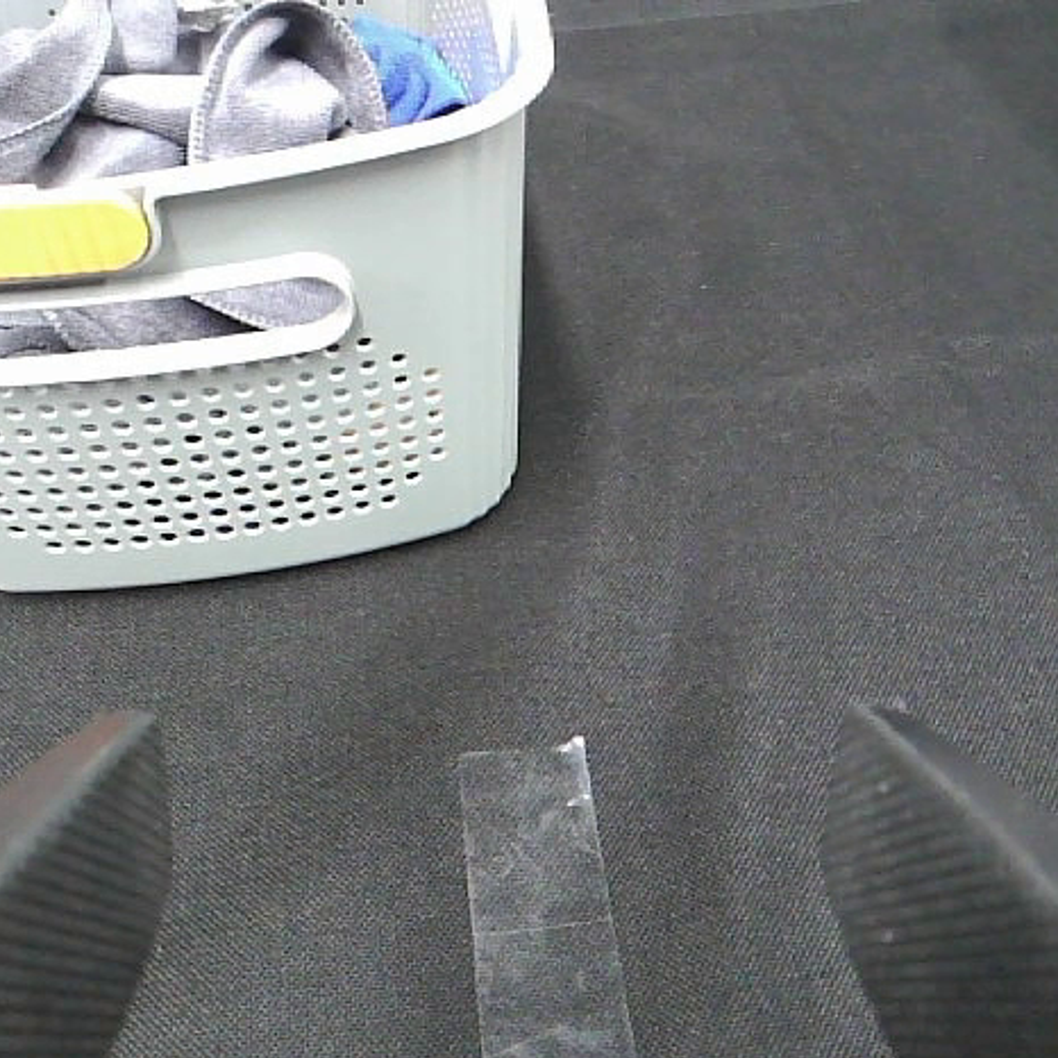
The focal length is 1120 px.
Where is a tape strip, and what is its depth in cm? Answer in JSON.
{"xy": [548, 909], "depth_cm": 35.6}
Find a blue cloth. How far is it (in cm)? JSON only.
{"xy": [423, 69], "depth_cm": 54.7}
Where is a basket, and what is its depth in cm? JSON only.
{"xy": [182, 452], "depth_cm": 37.6}
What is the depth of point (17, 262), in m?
0.30
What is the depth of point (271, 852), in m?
0.37
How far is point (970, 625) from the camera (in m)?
0.42
